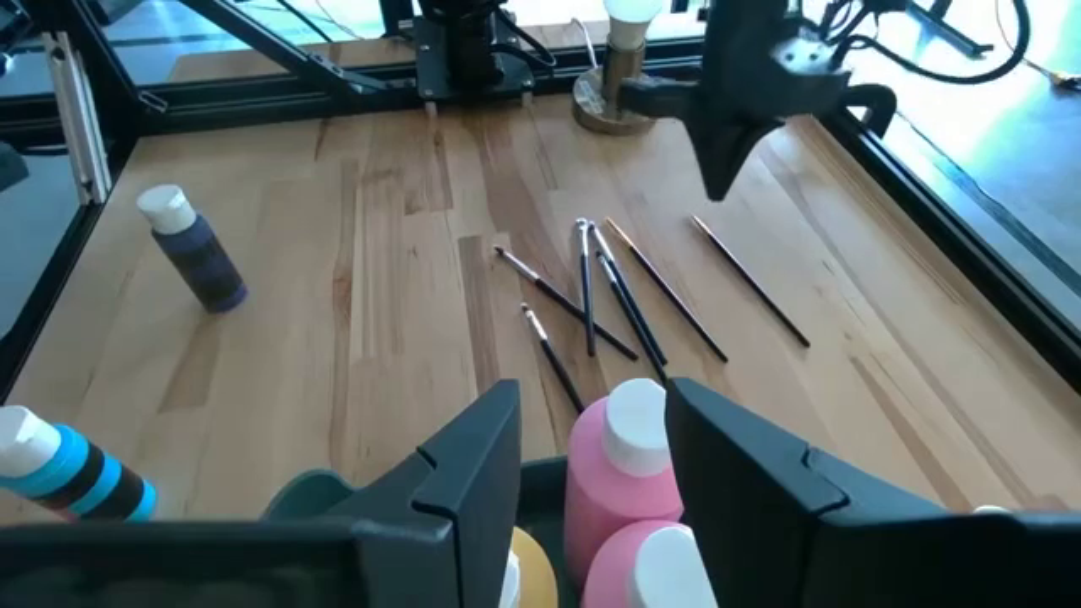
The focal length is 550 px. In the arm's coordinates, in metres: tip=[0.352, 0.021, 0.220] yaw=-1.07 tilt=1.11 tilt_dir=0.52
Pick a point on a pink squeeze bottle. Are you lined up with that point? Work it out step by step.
Pink squeeze bottle: pixel (625, 448)
Going straight down, the gripper lands at: (595, 554)
Error right in the picture ≈ 0.011 m
Error up in the picture ≈ 0.024 m
Picture right, in the arm's axes = (cos(yaw), sin(yaw)) = (cos(-1.07), sin(-1.07)) = (0.480, -0.877)
Picture up, in the arm's axes = (-sin(yaw), cos(yaw)) = (0.877, 0.480)
Move = error right · picture right + error up · picture up = 0.011 · (0.480, -0.877) + 0.024 · (0.877, 0.480) = (0.026, 0.002) m
Goal = tip + move = (0.352, 0.021) + (0.026, 0.002) = (0.378, 0.023) m
Distance to move = √(0.026² + 0.002²) = 0.026 m
Lined up (within 0.02 m)? 0.026 ≥ 0.02, so no
